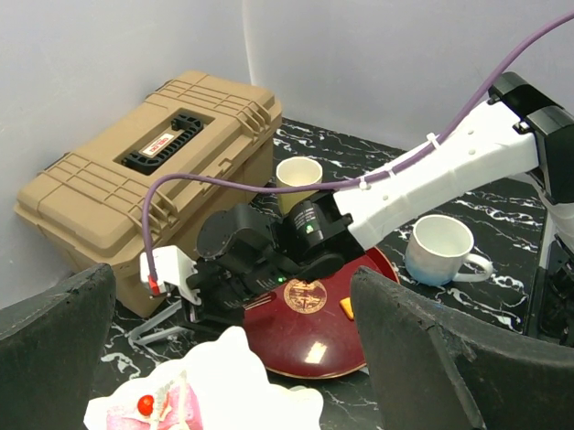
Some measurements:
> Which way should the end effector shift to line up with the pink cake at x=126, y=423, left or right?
left
